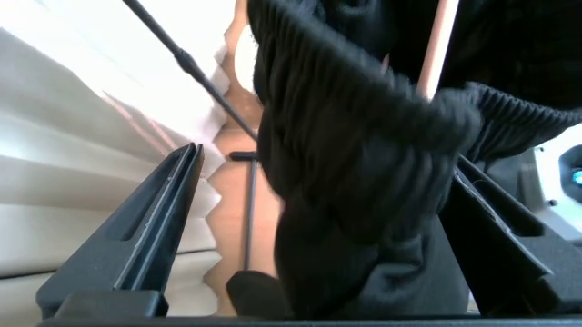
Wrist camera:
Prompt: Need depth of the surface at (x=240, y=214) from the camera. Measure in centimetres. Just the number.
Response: 130.0

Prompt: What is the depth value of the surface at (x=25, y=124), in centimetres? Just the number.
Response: 50.1

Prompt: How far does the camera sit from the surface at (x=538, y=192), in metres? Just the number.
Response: 0.338

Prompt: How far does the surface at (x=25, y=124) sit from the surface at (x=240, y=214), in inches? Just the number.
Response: 34.7

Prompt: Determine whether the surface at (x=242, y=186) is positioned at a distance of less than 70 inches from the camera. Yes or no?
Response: Yes.

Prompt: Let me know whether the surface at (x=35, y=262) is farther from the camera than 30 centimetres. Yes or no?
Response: Yes.

